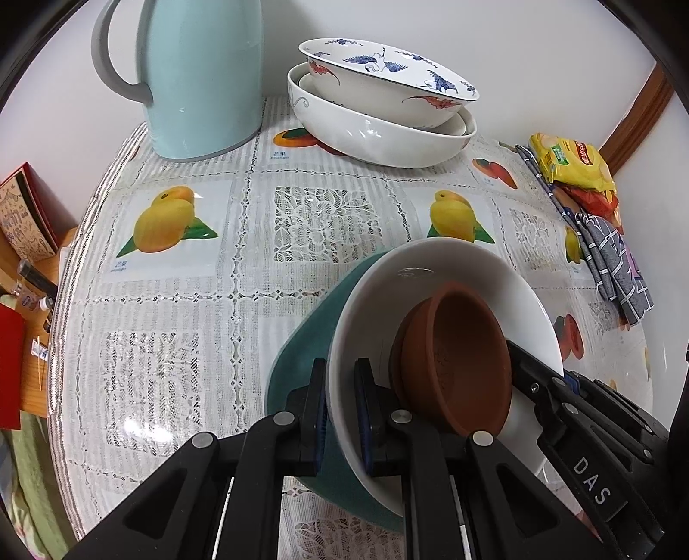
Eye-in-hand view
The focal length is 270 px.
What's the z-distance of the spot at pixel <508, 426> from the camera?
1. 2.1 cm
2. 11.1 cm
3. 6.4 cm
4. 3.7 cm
2
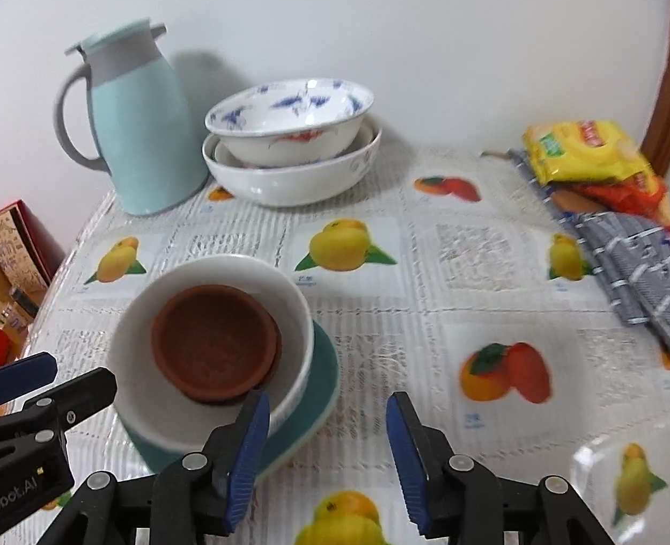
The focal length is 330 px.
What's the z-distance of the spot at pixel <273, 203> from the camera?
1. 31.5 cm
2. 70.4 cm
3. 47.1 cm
1
